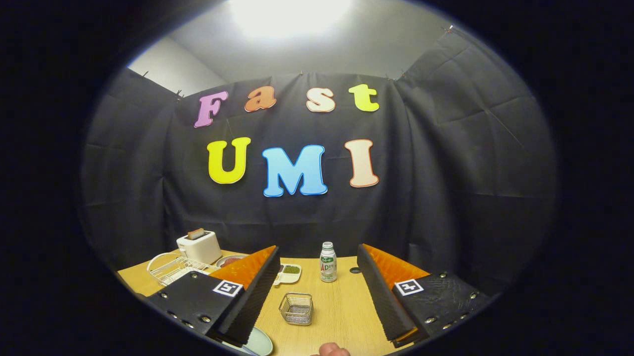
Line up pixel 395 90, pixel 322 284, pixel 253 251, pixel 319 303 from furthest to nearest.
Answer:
pixel 395 90
pixel 253 251
pixel 322 284
pixel 319 303

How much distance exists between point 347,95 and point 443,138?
2.165ft

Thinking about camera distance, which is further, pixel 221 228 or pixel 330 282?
pixel 221 228

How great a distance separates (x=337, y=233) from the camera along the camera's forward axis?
2.700 feet

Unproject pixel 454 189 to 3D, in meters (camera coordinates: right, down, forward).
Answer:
(0.645, 0.052, 0.564)

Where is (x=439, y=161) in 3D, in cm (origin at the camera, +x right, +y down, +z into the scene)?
(62.5, -10.6, 66.1)

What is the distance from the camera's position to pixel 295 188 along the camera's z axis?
0.850m

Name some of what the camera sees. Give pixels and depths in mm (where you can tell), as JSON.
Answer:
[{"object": "small wire basket", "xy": [296, 308]}, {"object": "pale green plate", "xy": [260, 342]}, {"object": "small bottle", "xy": [328, 262], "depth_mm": 481}, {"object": "white toaster", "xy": [198, 246], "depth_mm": 506}, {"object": "white wire dish rack", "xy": [170, 267]}, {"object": "wooden table", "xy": [342, 312]}]

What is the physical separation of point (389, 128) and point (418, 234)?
73.2cm

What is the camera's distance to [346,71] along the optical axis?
1.046 meters

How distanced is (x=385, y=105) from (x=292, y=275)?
1205 mm

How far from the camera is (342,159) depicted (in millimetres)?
870

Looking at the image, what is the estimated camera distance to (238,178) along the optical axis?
84.8 centimetres

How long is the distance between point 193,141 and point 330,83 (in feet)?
3.425

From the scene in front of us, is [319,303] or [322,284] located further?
[322,284]

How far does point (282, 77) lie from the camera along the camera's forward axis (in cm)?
93.9

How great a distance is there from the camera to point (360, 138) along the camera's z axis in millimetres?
886

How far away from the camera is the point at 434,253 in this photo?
1.929 ft
